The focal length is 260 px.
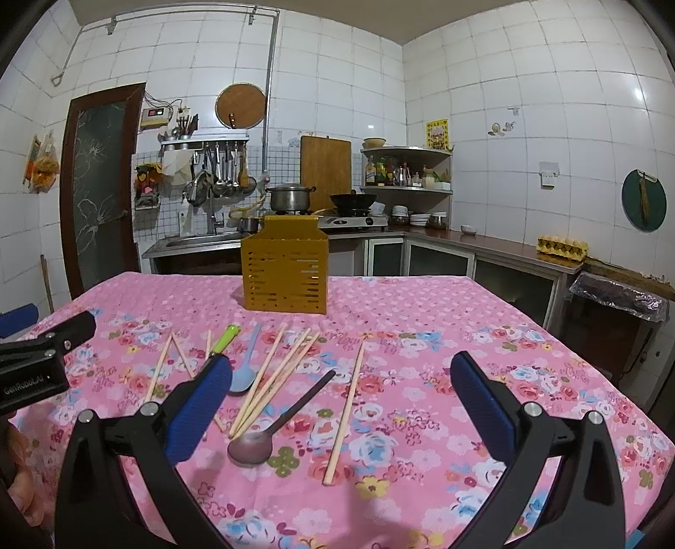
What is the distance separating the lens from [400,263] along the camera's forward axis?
68.43 inches

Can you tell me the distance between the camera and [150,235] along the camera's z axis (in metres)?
1.421

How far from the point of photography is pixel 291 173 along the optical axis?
180.8 cm

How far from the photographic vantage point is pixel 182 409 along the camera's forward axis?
0.064m

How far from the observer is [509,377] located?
269 millimetres

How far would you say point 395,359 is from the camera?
12.91 inches

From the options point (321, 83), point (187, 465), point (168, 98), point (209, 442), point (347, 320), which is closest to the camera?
point (187, 465)

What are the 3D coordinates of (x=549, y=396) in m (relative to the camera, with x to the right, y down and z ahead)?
(0.256, 0.147, 0.216)

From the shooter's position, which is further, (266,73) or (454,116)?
(454,116)

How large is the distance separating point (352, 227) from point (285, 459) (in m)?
1.462

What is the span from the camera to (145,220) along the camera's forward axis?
54.29 inches

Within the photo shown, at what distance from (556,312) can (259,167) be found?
1.939 meters

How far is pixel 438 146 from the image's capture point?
1946 millimetres

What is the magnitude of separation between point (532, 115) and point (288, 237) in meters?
1.841

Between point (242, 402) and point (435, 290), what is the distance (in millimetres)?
492

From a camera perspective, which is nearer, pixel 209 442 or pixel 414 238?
pixel 209 442

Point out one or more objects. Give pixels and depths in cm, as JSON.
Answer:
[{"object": "lone chopstick", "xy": [346, 408], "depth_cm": 23.8}, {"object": "dark spoon", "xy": [277, 426], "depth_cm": 20.9}]

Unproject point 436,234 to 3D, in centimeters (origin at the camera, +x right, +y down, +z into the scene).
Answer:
(63.0, -25.2, 158.1)
